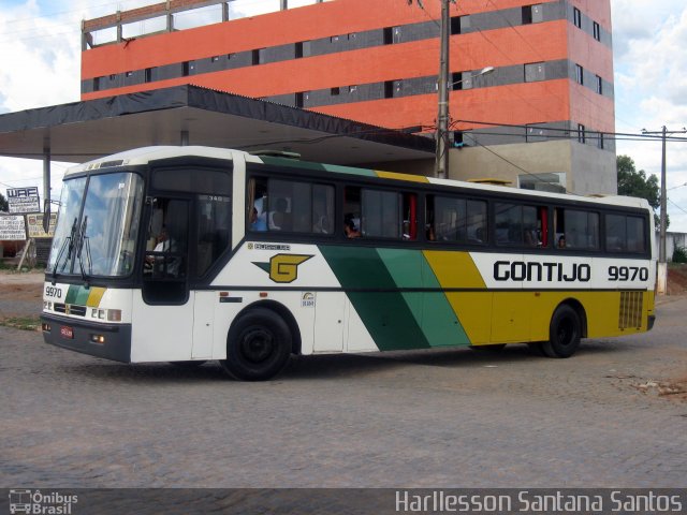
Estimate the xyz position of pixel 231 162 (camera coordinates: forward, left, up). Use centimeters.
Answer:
(1120, 159, 135)

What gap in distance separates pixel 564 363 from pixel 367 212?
550 centimetres

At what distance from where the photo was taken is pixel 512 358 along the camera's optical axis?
16.3 meters

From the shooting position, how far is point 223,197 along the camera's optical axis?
11086 mm

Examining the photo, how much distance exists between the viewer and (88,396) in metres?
9.58

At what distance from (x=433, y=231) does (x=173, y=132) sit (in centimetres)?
1832

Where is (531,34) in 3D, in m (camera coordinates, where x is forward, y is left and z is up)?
(39.31, -9.40, 11.12)

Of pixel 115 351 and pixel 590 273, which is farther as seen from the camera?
pixel 590 273

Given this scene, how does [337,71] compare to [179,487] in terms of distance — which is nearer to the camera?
[179,487]

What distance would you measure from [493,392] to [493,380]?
4.28 ft

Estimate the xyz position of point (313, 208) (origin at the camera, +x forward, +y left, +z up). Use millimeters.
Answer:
(12070, 452, 749)

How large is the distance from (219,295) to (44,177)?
25.8 metres

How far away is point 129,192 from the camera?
10.5m

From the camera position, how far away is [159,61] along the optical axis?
179 ft

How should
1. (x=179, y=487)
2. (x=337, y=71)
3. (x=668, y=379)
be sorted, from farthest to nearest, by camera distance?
1. (x=337, y=71)
2. (x=668, y=379)
3. (x=179, y=487)

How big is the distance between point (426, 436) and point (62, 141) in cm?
2674

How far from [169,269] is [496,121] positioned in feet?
104

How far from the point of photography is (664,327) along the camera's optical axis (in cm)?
2381

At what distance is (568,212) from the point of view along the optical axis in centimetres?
1616

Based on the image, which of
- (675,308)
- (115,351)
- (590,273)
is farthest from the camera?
(675,308)

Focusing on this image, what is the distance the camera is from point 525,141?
128 ft

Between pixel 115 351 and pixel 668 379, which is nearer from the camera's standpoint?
pixel 115 351

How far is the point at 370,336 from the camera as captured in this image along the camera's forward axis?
1267cm
